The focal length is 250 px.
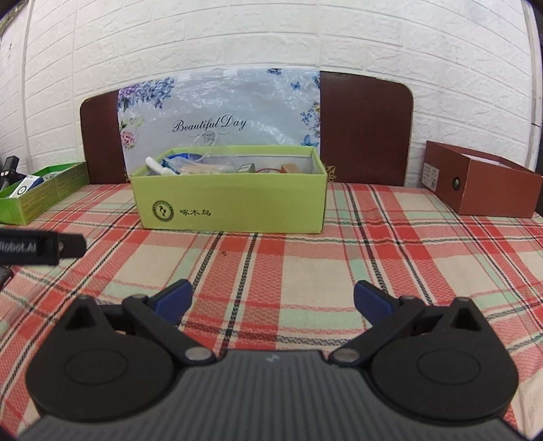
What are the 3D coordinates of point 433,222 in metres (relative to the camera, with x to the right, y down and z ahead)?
(0.272, 0.005, 0.362)

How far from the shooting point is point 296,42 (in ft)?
1.426

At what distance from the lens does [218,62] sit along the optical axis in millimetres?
466

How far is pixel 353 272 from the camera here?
273 millimetres

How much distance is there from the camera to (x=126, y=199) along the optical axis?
1.527 feet

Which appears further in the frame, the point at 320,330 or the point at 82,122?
the point at 82,122

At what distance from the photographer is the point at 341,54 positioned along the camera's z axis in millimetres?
437

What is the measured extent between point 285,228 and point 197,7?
0.531 m

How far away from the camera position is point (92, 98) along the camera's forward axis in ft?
1.621

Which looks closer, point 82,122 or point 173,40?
point 173,40

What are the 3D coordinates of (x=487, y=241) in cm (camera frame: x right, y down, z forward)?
(36.1, 3.7, 30.5)

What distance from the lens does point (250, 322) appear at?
0.212 meters

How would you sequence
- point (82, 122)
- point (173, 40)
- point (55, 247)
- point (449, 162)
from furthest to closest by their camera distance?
1. point (82, 122)
2. point (173, 40)
3. point (449, 162)
4. point (55, 247)

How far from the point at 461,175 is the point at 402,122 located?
17.8 centimetres

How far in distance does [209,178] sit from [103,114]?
18.25 inches

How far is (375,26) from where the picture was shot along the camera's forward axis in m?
0.395

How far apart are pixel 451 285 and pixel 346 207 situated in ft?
0.734

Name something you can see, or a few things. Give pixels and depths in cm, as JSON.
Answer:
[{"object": "plaid cloth", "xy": [305, 265], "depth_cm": 28.7}, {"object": "brown box", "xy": [482, 181], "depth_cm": 34.0}]
